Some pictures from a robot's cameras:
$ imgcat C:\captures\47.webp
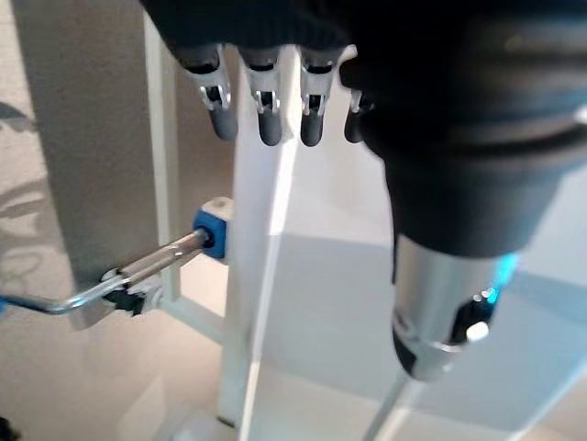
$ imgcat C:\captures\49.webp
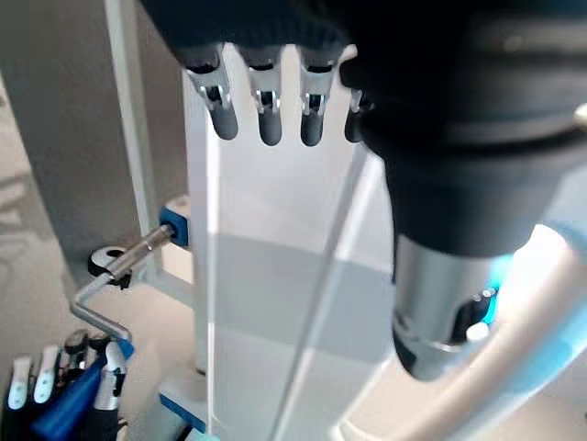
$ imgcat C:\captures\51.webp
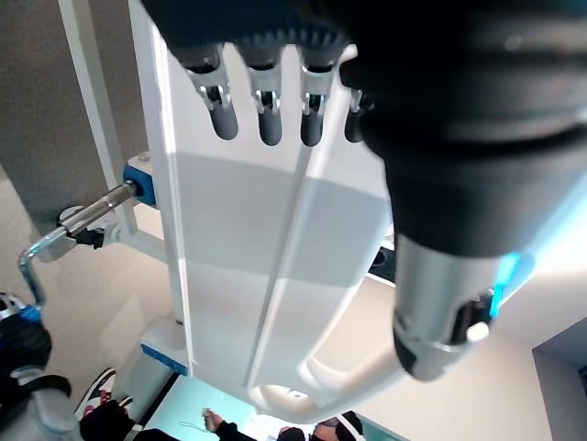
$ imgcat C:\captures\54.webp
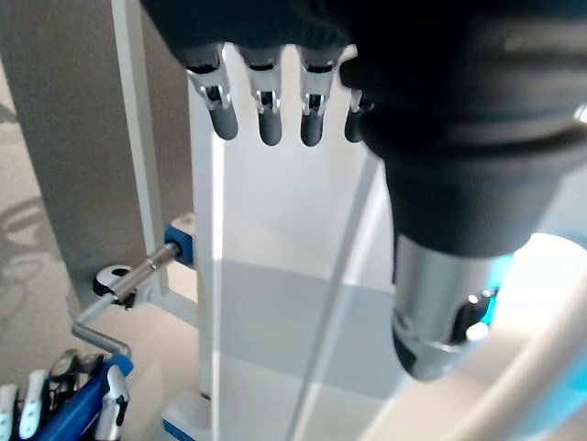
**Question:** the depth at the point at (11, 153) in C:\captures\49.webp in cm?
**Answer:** ~46.4 cm

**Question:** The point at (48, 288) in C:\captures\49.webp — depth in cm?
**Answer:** ~58.6 cm

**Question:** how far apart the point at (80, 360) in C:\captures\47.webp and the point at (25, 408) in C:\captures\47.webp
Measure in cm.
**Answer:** ~11.3 cm

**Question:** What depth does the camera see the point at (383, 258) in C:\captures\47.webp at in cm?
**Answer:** ~16.6 cm

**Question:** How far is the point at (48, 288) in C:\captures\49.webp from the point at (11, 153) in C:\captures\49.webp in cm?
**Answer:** ~27.4 cm

